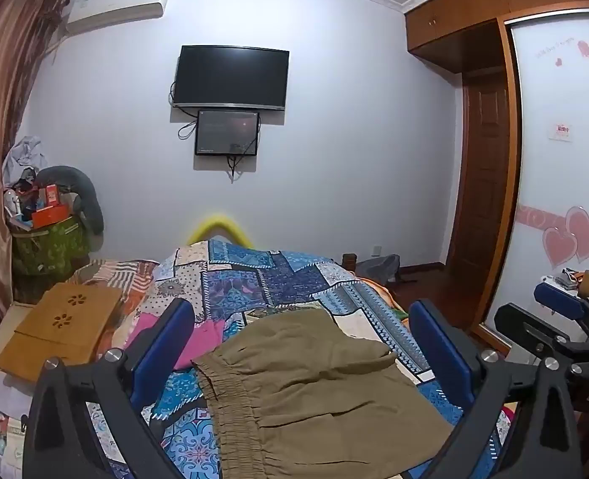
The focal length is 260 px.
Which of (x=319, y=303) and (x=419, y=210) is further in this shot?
(x=419, y=210)

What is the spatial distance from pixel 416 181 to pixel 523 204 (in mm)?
1138

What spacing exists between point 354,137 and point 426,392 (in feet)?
5.80

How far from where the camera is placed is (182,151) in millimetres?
1508

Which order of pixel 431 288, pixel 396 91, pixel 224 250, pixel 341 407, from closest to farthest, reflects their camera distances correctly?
pixel 341 407, pixel 224 250, pixel 396 91, pixel 431 288

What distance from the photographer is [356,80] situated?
5.440ft

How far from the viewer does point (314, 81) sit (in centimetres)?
158.6

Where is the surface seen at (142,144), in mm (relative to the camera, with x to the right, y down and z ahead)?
(-1010, -610, 1412)

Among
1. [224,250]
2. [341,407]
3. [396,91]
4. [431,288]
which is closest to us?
[341,407]

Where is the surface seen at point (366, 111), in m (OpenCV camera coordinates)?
(0.549, -0.976, 1.754)

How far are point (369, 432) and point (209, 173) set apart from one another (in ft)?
5.35

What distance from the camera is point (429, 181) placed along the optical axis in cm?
211.0

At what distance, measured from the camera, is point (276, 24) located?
1375mm

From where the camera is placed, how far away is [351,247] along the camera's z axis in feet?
6.78

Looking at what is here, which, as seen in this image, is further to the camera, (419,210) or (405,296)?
(419,210)

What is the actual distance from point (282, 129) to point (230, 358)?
1537 mm

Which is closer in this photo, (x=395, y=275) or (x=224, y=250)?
(x=224, y=250)

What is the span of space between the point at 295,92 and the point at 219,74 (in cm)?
53.7

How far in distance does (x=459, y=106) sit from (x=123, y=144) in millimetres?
2919

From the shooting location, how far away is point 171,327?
9.8 cm

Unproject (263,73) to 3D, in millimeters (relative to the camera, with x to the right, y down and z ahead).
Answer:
(-211, -1076, 1426)

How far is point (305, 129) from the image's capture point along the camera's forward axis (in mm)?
1683

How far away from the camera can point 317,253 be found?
2.00 m
